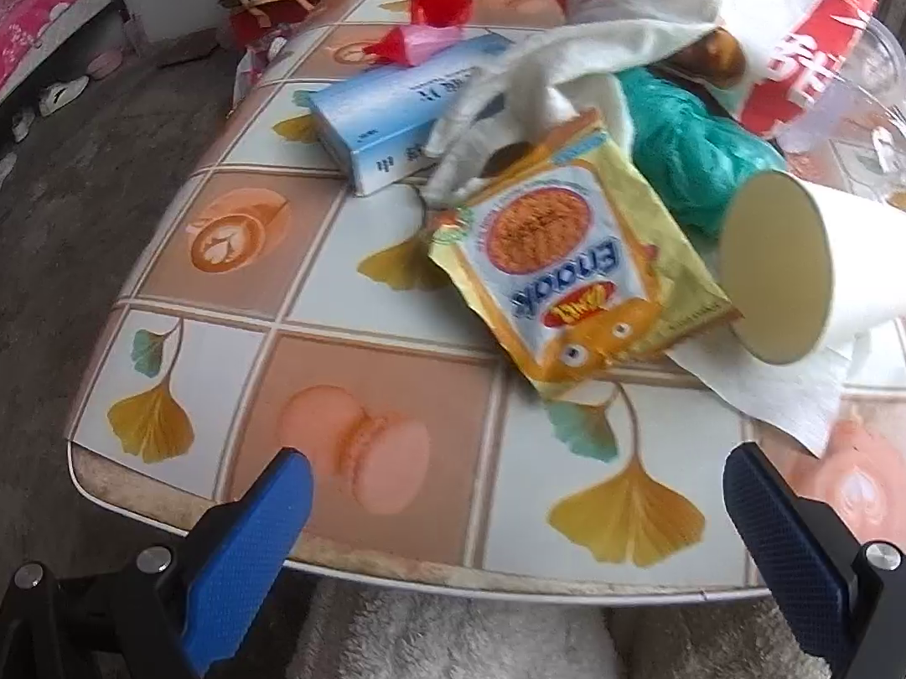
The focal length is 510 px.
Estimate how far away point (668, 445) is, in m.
0.179
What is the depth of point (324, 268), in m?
0.224
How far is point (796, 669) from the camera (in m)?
0.178
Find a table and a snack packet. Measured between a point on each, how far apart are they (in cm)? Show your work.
Table: pixel (384, 365), depth ≈ 19.7 cm
Snack packet: pixel (577, 272), depth ≈ 19.0 cm
Gap across the image ≈ 8.3 cm
Depth gap = 19.7 − 19.0 = 0.7 cm
Straight-line distance = √(gap across the image² + depth gap²) = √(8.3² + 0.7²) = 8.3 cm
